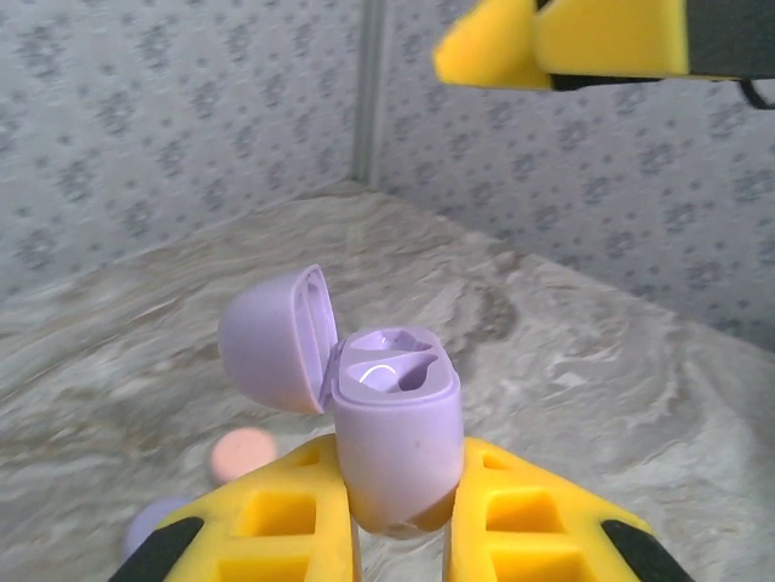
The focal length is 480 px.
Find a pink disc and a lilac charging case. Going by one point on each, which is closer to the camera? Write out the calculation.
Pink disc: pixel (244, 451), depth ≈ 35.7 cm
Lilac charging case: pixel (389, 382), depth ≈ 7.7 cm
Depths: 7.7 < 35.7
Closer to the camera: lilac charging case
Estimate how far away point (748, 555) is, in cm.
35.3
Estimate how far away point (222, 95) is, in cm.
62.6
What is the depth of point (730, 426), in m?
0.462
